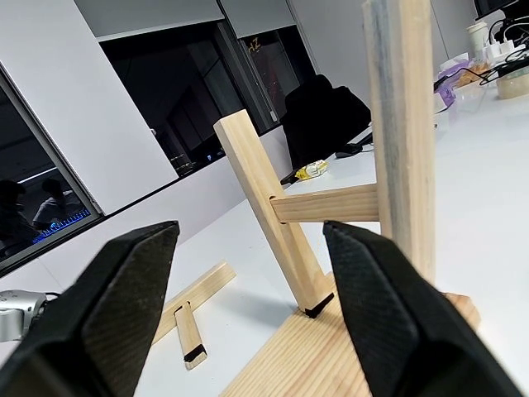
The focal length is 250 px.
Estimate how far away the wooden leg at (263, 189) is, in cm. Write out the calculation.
Real size ≈ 21.4 cm
Opposite edges: (228, 116), (320, 308)
Apparent size = √((320 - 228)² + (308 - 116)²) = 213 px
Distance = focal length × real size / apparent size = 250 × 21.4 / 213 = 25.1 cm
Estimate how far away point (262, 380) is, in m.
0.213
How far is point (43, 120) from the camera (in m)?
1.166
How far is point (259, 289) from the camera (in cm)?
37.9
